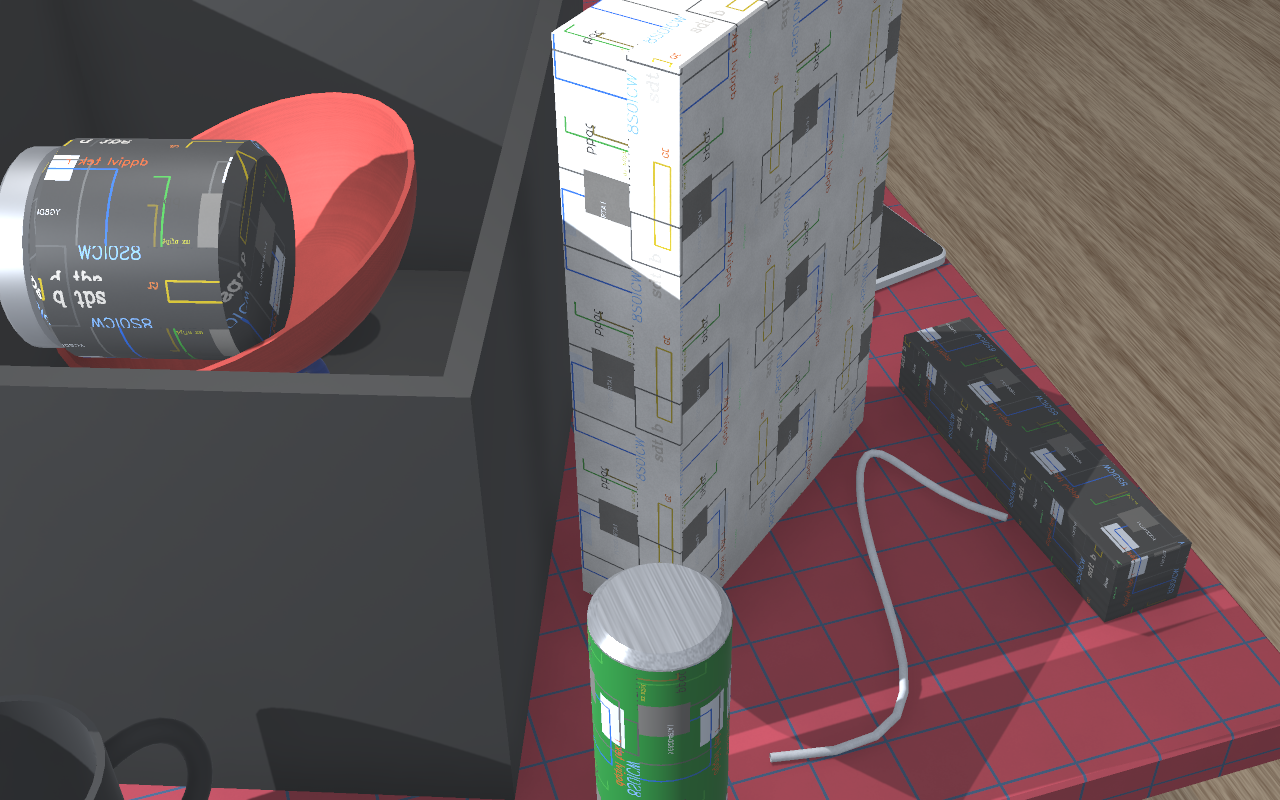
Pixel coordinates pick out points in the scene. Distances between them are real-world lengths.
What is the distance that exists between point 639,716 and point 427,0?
0.46 metres

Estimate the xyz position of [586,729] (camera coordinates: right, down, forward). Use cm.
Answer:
(-2.4, 14.6, 69.5)

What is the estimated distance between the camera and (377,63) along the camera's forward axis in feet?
2.90

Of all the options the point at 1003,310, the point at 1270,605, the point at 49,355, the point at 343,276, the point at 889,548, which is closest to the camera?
the point at 343,276

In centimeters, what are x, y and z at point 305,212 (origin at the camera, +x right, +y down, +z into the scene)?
(-16.1, -9.0, 75.2)

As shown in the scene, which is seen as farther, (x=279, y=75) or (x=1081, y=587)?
(x=279, y=75)

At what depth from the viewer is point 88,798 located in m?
0.55

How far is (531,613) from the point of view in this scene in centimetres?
70.7

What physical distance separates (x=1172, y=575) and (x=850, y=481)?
16.7 cm

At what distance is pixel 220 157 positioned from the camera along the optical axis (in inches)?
24.02

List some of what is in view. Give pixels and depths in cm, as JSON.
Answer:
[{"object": "box", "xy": [716, 261], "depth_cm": 63.0}]

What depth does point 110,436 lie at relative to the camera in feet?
1.80

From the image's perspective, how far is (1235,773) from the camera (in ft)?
4.67

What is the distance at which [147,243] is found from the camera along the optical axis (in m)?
0.60

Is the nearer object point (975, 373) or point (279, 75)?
point (975, 373)

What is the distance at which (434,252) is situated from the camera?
0.96 metres

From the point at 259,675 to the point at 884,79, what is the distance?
0.38 m

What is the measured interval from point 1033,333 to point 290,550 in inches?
59.19
